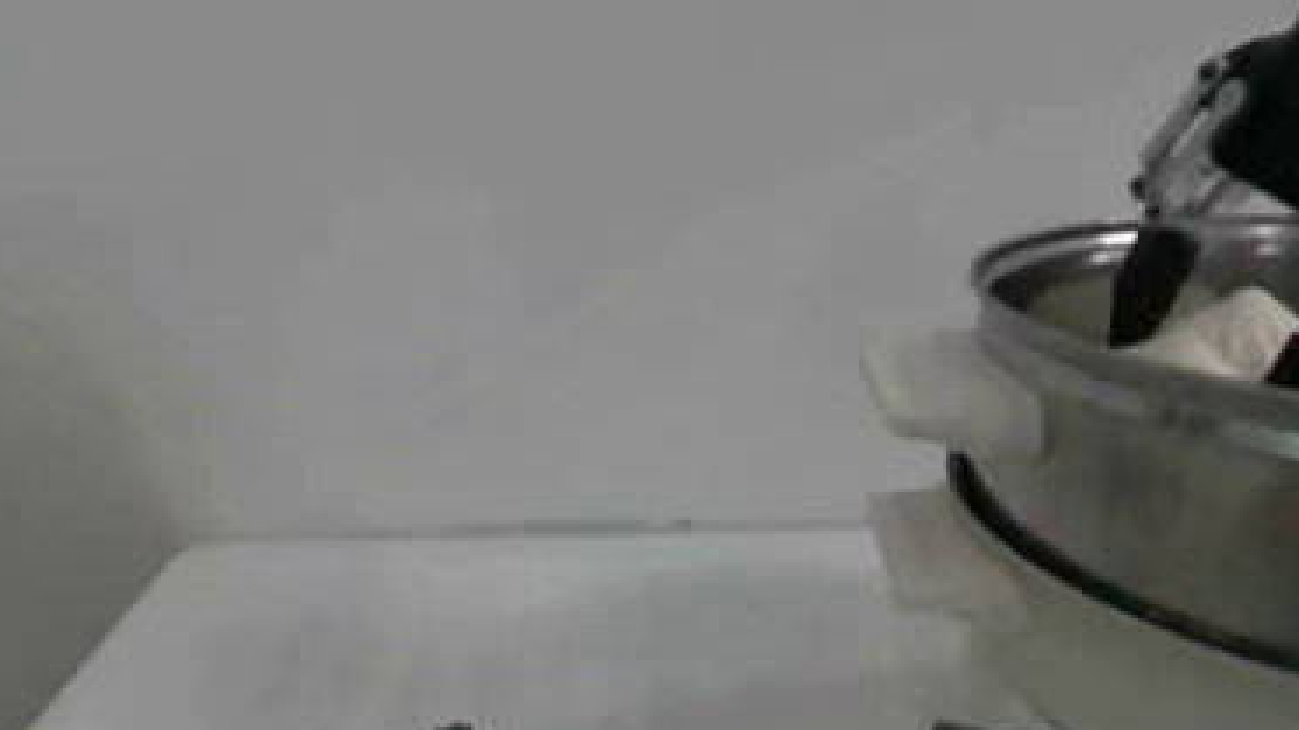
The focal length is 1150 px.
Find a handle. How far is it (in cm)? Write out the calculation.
Position in the image: (958, 403)
Endpoints: (871, 392), (1031, 392)
Size in pixels = 1031 − 871 = 160 px
Real size ≈ 5.0 cm
Distance from the camera = focal length × real size / size in pixels = 1150 × 5.0 / 160 = 35.9 cm
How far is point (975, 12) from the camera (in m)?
0.622
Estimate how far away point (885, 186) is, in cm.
65.5
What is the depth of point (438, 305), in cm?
68.0
